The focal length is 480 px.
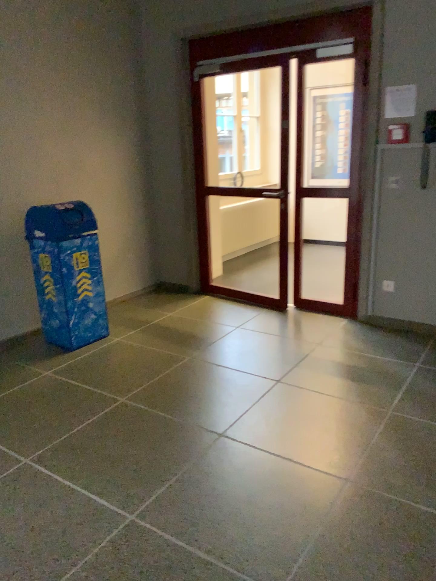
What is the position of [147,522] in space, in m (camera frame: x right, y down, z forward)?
(-0.28, 0.97, 1.96)

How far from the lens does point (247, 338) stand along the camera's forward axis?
3775 mm

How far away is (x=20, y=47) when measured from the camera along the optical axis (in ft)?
11.7

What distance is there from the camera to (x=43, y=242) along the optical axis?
349 centimetres

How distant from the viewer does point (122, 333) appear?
13.0 ft

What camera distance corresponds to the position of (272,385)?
3.02m

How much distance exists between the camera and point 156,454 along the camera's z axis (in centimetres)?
240

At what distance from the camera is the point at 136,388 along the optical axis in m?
3.06

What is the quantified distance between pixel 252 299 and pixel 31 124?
2417 millimetres

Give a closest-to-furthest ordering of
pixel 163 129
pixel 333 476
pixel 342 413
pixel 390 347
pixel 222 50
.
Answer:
1. pixel 333 476
2. pixel 342 413
3. pixel 390 347
4. pixel 222 50
5. pixel 163 129

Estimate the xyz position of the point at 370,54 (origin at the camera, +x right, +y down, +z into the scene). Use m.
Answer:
(1.11, -1.67, 3.48)

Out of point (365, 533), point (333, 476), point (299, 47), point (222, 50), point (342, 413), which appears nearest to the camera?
point (365, 533)

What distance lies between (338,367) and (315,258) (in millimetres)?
1680

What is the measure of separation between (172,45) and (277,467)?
3.85m

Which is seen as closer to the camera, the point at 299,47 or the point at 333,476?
the point at 333,476

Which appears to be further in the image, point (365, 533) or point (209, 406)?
point (209, 406)

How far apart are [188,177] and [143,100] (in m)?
0.86

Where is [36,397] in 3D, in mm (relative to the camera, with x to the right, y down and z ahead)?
(-1128, 706, 2994)

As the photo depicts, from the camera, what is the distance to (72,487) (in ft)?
7.13

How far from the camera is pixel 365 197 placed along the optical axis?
3.78m

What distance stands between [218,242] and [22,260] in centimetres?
194

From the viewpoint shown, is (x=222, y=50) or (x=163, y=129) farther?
(x=163, y=129)

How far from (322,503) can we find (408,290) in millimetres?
2217
